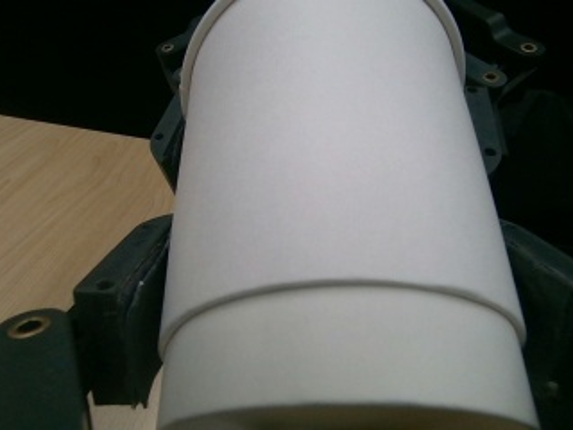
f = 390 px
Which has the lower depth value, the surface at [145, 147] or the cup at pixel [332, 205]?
the cup at pixel [332, 205]
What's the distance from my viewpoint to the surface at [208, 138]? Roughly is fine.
7 cm
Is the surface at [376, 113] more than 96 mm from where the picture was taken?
no
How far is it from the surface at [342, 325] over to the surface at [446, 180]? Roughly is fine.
3 cm
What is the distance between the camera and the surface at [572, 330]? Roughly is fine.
6 cm
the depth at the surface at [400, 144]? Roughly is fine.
6 cm
